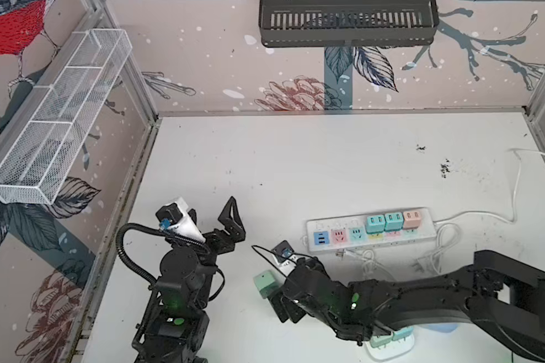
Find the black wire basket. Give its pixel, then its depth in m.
(290, 17), 0.956 m
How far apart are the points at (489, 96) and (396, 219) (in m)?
0.568
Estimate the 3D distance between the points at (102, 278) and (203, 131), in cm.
47.6
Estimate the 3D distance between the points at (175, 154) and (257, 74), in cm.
33.0
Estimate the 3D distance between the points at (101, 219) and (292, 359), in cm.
60.9
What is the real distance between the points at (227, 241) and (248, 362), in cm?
26.2
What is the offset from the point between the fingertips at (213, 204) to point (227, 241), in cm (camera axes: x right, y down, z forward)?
4.7, 5.7, -7.7
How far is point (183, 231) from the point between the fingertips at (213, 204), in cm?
11.3
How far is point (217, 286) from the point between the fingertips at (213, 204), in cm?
15.9
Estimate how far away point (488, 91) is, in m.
1.225
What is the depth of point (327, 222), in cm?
96.2
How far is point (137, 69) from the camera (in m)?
1.144
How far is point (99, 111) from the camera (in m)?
0.812
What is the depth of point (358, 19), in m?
1.078
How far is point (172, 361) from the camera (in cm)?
56.8
